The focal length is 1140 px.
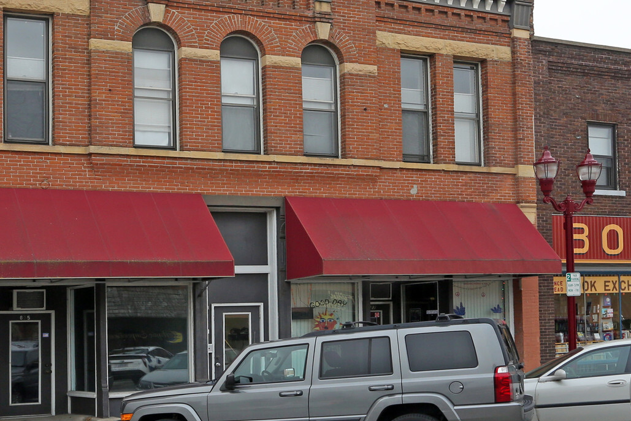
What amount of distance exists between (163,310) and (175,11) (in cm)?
523

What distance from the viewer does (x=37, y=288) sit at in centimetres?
1937

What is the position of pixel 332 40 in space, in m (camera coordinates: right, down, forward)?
(0.32, -3.17, 21.31)

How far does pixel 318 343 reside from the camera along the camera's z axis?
44.3 feet

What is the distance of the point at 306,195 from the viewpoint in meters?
20.8

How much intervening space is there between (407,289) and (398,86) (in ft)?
13.2

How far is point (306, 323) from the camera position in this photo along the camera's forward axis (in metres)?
21.1

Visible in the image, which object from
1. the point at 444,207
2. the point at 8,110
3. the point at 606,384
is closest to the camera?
the point at 606,384

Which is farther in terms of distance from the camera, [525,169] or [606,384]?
[525,169]

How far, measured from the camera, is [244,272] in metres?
20.4

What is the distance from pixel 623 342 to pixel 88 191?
862cm

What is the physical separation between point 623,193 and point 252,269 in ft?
30.4

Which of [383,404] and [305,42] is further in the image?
[305,42]

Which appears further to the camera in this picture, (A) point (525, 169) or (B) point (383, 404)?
(A) point (525, 169)

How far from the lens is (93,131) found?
18.8m

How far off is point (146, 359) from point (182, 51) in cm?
538

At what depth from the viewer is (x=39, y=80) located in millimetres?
18753

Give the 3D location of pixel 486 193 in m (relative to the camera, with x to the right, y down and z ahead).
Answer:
(3.38, -0.35, 23.11)

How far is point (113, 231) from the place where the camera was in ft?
59.5

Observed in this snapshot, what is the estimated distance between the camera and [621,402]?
15.5 metres

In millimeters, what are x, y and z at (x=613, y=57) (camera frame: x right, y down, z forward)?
(6499, -3371, 25579)

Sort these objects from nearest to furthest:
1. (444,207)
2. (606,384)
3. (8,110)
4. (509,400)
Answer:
(509,400)
(606,384)
(8,110)
(444,207)

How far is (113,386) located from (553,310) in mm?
9815
